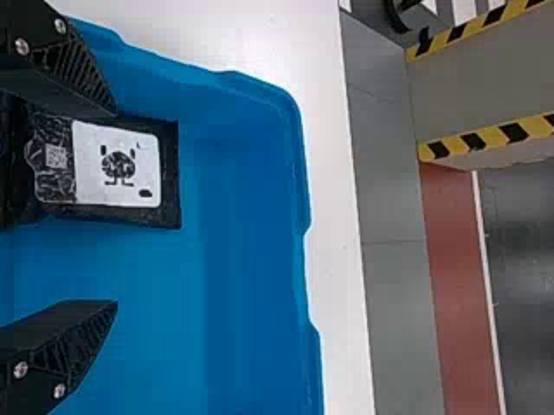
Give the depth of point x=57, y=222 relative to the camera. -> It's about 248 millimeters away.
Give the depth of point x=198, y=71 relative to the camera. -> It's about 269 millimeters away.
Give the depth of point x=371, y=76 relative to the camera. -> It's about 2074 millimeters away.
Give the depth of the black packet at x=135, y=163 relative to the camera. -> It's about 268 millimeters away.
Give the depth of point x=89, y=26 relative to the camera. -> It's about 208 millimeters away.
